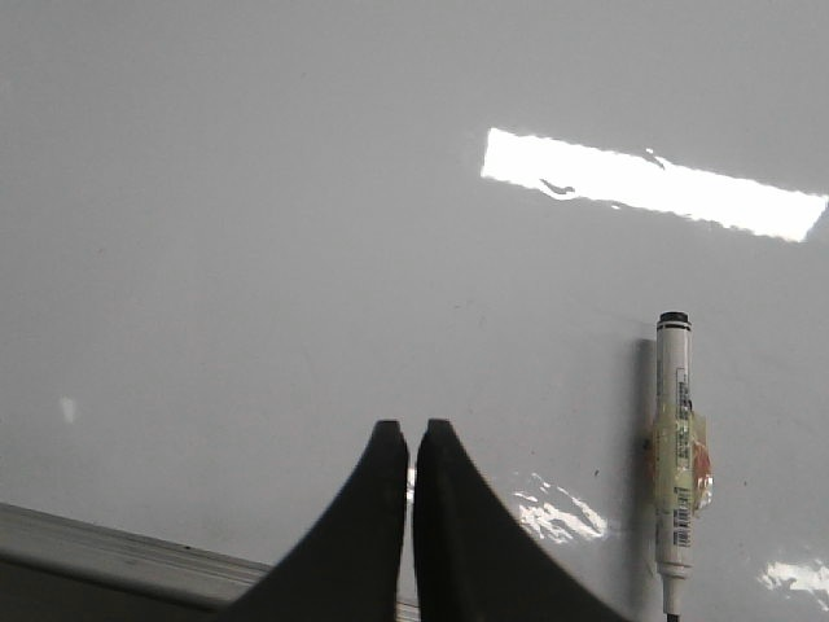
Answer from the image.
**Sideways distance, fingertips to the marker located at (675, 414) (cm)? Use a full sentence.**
To be in line with the marker located at (675, 414), the fingertips should slide 12.1 cm to the right.

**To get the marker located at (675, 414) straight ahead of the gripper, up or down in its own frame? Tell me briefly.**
It's down in the gripper's frame.

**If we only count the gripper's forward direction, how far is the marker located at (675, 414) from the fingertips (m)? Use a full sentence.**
Depth-wise, along the approach, the marker located at (675, 414) lies in front of the fingers by 0.154 m.

